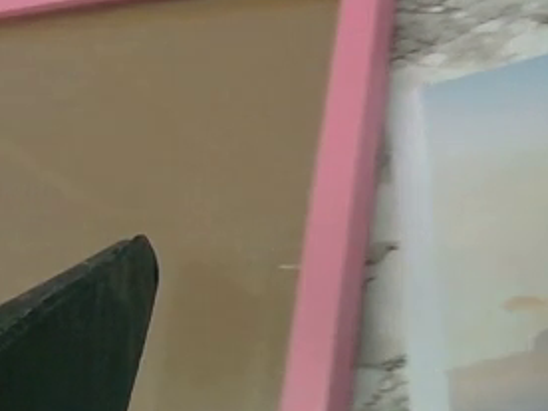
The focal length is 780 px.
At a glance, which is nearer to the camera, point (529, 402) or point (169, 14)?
point (529, 402)

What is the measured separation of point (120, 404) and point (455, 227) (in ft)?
0.702

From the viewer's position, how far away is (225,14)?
429 millimetres

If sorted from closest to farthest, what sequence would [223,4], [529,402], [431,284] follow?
1. [529,402]
2. [431,284]
3. [223,4]

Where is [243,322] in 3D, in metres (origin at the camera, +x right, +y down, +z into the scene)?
(-0.012, 0.052, 0.360)

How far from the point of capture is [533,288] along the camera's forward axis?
303 millimetres

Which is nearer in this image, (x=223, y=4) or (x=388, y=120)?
(x=388, y=120)

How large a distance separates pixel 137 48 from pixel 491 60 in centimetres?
20.4

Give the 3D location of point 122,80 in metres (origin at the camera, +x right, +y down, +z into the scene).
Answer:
(-0.082, -0.070, 0.448)

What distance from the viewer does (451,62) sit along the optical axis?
0.358 m

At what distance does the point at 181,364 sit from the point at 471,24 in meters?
0.207

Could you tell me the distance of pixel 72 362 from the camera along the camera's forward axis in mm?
123

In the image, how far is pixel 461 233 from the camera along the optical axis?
1.068ft

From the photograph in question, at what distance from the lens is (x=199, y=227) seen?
0.389m

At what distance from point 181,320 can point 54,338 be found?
0.855ft

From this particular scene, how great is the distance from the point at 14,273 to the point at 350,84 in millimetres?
207

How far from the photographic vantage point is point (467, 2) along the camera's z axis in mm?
366

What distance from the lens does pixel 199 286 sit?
1.238ft

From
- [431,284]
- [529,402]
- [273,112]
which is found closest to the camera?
[529,402]

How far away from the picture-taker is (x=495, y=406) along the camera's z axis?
0.968 ft

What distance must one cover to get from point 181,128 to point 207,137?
0.060 feet

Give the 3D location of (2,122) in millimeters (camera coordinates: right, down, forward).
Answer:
(-155, -49, 481)

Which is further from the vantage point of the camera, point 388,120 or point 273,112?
point 273,112
